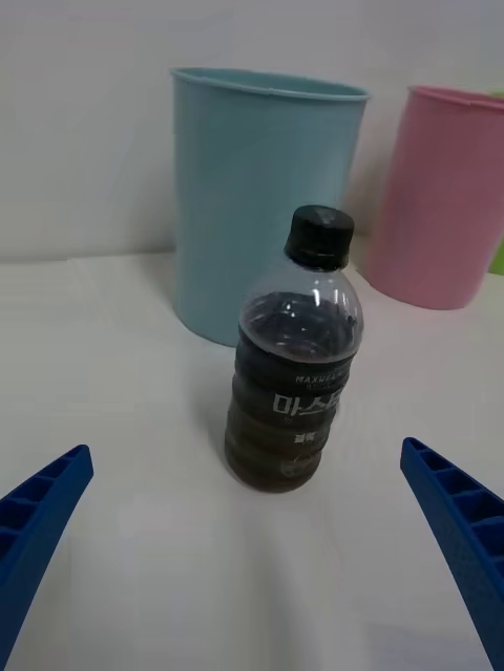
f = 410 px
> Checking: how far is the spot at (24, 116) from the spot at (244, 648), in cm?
49.1
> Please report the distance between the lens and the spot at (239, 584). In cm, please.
21.8
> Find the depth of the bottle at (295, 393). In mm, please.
218
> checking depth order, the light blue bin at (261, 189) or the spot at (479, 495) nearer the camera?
spot at (479, 495)
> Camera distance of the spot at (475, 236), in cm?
45.0
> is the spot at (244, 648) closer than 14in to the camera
yes
